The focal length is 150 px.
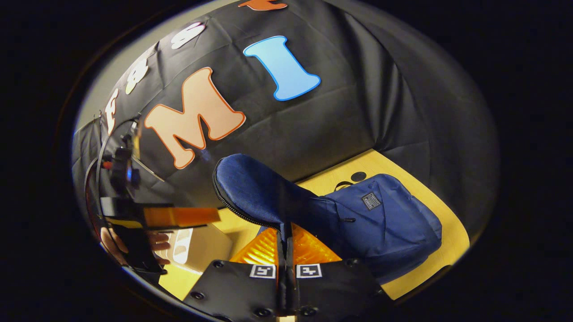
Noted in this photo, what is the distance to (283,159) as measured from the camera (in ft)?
1.801

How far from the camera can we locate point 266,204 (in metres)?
0.128

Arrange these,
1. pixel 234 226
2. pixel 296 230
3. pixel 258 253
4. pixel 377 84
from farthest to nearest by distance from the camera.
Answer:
pixel 234 226, pixel 377 84, pixel 296 230, pixel 258 253

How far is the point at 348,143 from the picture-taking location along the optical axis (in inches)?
20.98

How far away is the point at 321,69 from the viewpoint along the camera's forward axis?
1.233ft

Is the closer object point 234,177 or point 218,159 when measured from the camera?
point 234,177

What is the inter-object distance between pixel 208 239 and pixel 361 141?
70.0cm

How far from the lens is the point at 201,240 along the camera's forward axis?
1.029 feet

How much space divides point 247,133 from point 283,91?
0.204m

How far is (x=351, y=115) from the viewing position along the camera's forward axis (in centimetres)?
46.4

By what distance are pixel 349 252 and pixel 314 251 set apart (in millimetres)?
189

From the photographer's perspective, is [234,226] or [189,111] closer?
[189,111]

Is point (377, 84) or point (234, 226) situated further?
point (234, 226)

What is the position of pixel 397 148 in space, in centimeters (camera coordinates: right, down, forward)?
(50.5, -8.7, 50.8)

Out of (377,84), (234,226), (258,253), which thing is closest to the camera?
(258,253)

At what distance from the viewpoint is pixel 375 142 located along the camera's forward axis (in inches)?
20.94

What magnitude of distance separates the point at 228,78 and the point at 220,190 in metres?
0.464

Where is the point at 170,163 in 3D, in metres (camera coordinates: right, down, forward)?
(-0.519, -0.010, 0.484)

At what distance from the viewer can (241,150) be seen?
0.508m

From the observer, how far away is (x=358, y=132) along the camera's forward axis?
50.6 cm

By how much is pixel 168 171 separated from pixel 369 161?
90.7 cm

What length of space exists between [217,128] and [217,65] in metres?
0.275

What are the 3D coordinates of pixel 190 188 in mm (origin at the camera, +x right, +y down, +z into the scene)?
(-474, 135, 587)
